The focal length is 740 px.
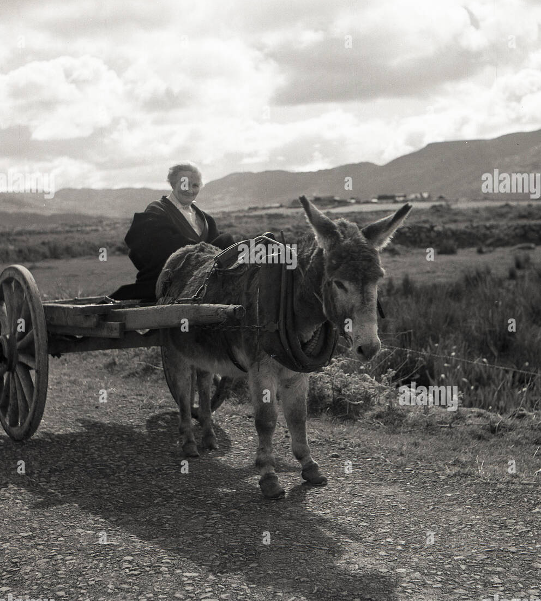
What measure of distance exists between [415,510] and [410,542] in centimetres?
58

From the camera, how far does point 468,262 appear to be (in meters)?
24.2

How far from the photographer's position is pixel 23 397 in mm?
6641

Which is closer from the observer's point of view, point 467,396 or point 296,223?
point 467,396

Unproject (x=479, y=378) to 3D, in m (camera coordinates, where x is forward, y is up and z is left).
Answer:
(9.17, -0.97, -2.58)

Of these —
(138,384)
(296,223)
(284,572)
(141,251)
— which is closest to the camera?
(284,572)

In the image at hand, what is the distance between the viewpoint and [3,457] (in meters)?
6.28

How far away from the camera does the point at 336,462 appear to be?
20.3 feet

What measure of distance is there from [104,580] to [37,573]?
15.9 inches

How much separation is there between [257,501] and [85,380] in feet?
16.7

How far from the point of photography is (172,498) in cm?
533

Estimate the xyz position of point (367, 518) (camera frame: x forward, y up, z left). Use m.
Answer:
(4.92, -1.44, -0.64)

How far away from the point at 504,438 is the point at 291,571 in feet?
11.9

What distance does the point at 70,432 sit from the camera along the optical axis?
281 inches

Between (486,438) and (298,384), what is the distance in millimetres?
2448

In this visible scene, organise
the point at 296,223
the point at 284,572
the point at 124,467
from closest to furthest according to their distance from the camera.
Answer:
the point at 284,572 < the point at 124,467 < the point at 296,223

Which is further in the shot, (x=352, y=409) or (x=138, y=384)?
(x=138, y=384)

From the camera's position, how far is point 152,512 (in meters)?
5.03

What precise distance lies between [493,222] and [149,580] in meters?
44.1

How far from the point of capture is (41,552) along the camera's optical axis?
4.36 meters

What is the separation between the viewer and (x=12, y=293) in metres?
6.81

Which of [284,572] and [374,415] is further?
[374,415]

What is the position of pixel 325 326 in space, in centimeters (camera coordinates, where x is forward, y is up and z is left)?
(519, -19, -38)
